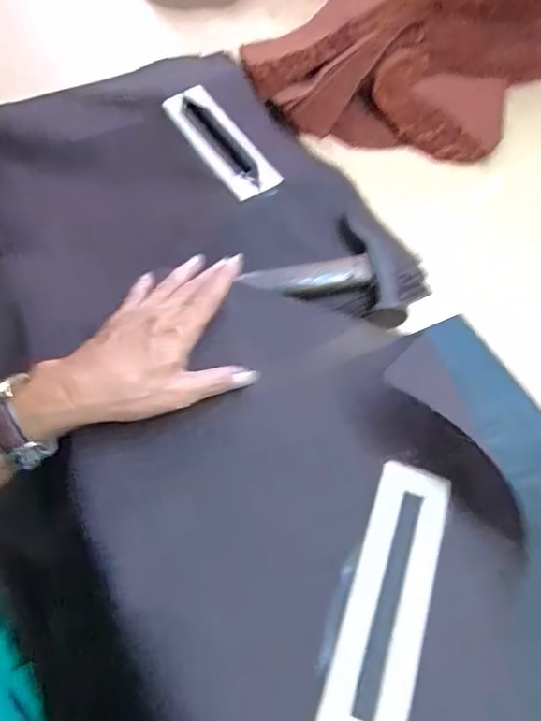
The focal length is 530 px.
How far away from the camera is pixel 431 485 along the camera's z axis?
34.1 centimetres

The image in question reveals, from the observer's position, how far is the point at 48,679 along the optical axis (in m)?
0.340

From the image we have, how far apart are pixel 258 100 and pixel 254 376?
32.1 cm

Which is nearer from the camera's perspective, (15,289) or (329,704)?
(329,704)

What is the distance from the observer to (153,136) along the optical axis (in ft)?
1.685

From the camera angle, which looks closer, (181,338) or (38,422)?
(38,422)

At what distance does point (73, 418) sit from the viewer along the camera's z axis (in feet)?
0.997

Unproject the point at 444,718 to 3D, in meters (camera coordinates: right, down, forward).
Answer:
(0.103, 0.215, 0.320)

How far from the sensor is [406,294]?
450 mm

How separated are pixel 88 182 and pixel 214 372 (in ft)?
0.960

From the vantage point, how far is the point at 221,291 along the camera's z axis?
36.3 cm

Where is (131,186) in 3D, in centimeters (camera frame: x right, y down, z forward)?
(-13.7, -17.1, 51.8)

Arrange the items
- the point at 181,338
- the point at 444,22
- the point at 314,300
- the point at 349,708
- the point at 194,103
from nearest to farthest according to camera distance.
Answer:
1. the point at 349,708
2. the point at 181,338
3. the point at 314,300
4. the point at 194,103
5. the point at 444,22

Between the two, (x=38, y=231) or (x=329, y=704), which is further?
(x=38, y=231)

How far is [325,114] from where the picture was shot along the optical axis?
22.04 inches

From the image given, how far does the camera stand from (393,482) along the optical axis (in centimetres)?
34.1

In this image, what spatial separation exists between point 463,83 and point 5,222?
494 millimetres

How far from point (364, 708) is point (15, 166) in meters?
0.544

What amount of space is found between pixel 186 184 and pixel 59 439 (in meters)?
0.277

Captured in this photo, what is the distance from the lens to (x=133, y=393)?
0.313m

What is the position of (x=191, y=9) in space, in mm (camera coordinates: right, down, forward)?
(-114, -498, 752)

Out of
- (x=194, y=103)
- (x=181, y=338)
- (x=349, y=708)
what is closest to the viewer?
(x=349, y=708)

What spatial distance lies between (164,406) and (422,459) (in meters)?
0.171
